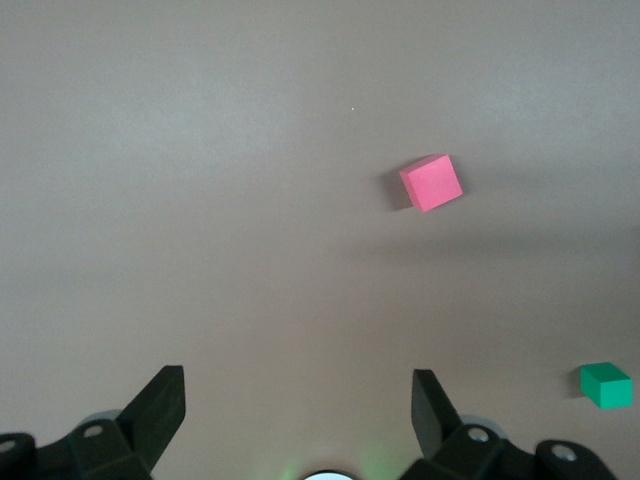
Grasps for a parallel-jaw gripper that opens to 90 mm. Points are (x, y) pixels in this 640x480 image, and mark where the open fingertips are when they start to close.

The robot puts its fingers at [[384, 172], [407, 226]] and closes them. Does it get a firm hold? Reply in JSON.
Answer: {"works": false, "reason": "misses"}

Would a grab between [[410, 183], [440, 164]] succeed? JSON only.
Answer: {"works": false, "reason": "too_narrow"}

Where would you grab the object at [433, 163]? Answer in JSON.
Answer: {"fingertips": [[402, 194], [455, 169]]}

